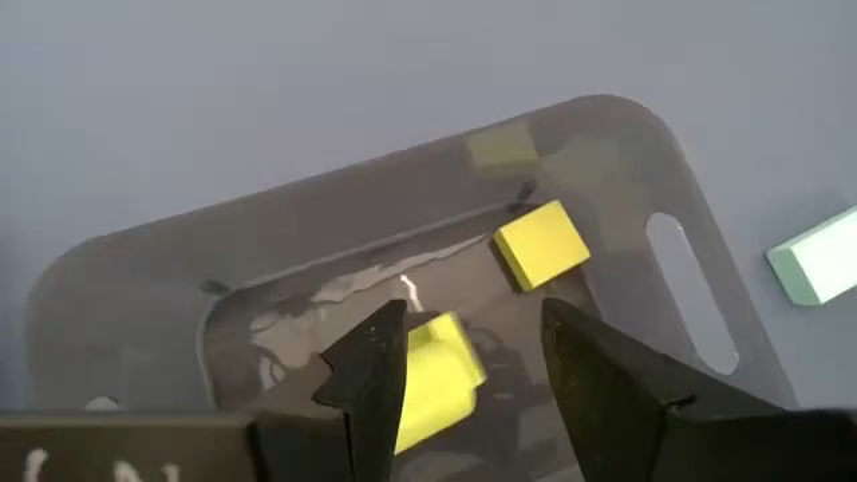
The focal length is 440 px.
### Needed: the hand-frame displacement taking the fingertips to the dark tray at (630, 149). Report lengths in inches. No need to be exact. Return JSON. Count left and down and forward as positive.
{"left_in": -2, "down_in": -1, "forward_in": 2}

